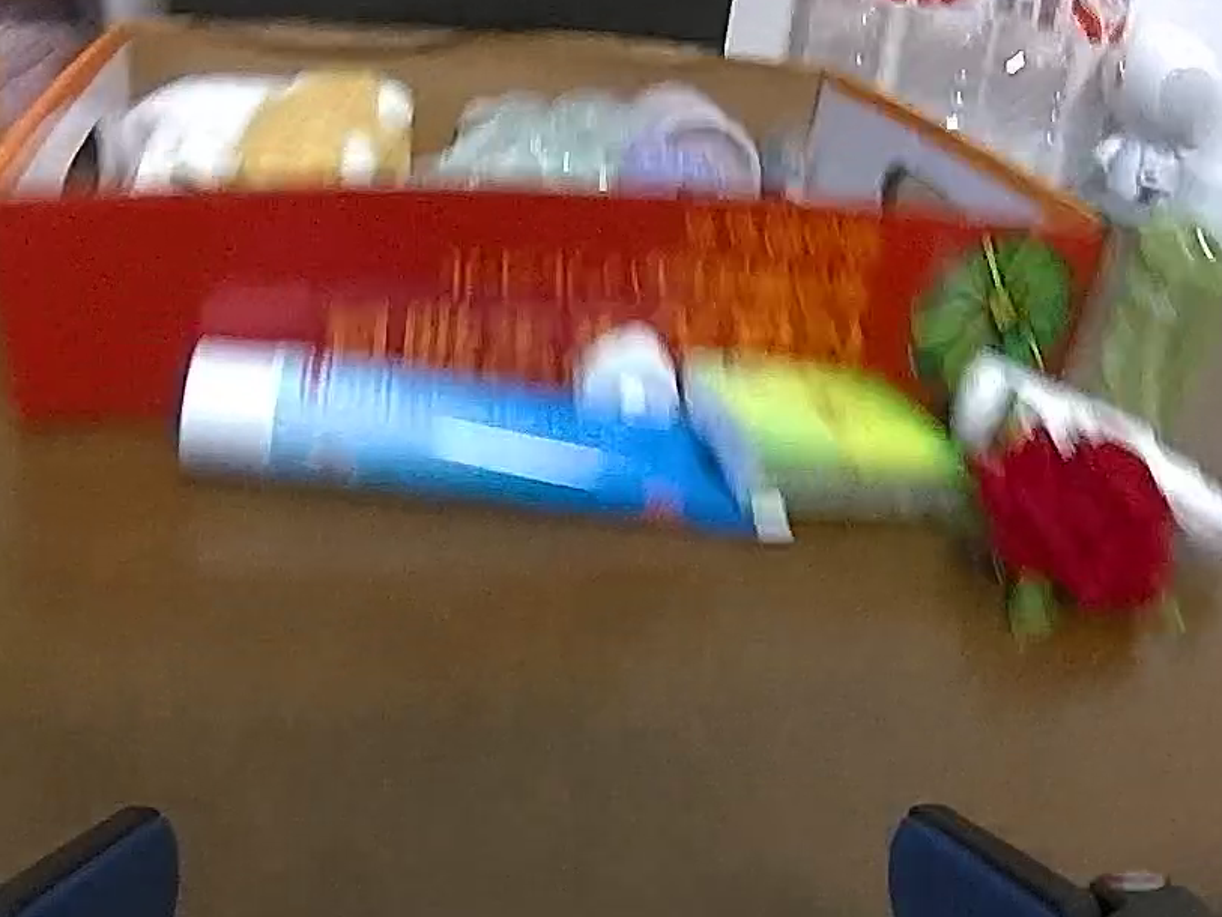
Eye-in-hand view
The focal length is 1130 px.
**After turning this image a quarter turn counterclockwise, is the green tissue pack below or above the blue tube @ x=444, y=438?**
above

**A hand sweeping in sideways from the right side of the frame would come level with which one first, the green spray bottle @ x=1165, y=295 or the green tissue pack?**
the green spray bottle

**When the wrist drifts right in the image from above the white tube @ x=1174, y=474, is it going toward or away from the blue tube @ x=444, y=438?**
away from

